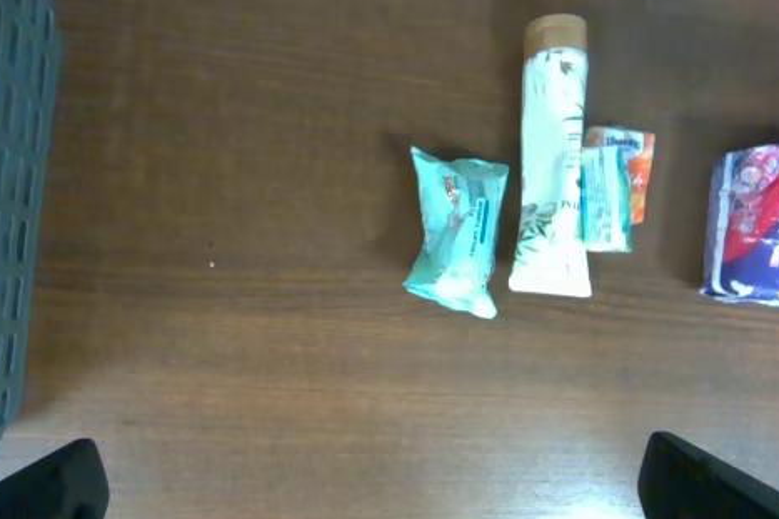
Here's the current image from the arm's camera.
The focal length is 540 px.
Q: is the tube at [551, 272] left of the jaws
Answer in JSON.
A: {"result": false}
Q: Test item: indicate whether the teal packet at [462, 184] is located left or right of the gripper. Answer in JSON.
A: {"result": "right"}
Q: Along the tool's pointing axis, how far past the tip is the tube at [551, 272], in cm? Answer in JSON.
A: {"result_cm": 29.1}
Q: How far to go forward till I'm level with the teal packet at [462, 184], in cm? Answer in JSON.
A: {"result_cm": 30.8}
